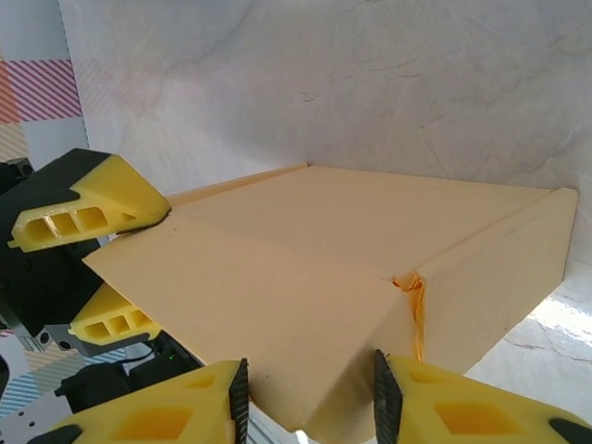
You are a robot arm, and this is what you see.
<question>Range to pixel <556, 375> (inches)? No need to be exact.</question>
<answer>Approx. 7in</answer>
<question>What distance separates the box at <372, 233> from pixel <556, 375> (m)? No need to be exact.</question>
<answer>Approx. 0.12m</answer>
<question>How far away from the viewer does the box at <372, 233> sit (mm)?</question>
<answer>Approx. 136mm</answer>
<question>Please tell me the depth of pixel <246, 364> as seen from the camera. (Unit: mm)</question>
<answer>Approx. 86mm</answer>
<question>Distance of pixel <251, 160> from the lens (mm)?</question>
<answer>Approx. 313mm</answer>
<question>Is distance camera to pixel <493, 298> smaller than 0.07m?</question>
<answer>No</answer>
